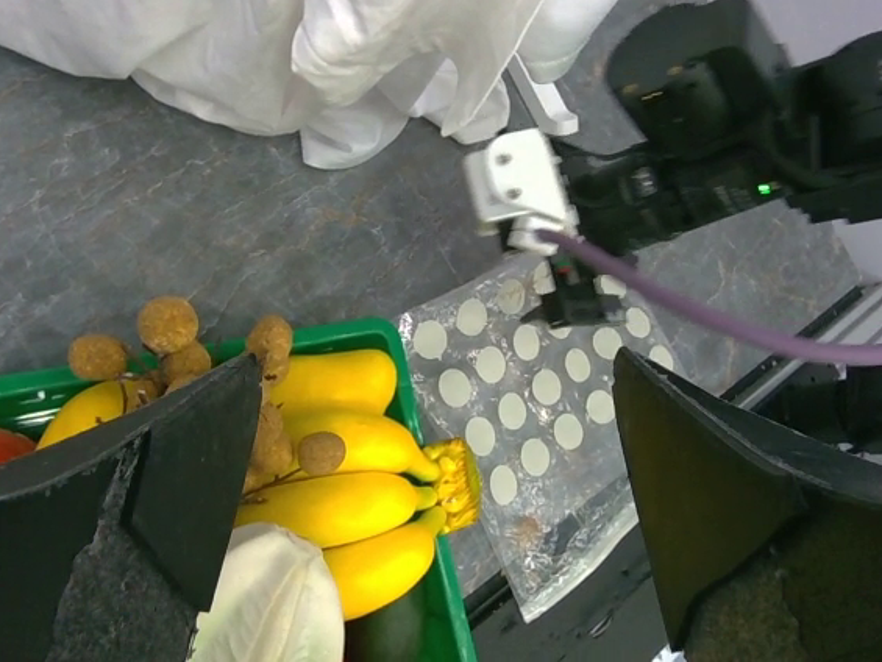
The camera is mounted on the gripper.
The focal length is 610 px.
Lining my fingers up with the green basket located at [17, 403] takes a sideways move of 0.22 metres to the left.
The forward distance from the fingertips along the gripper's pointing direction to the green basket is 0.08 metres.
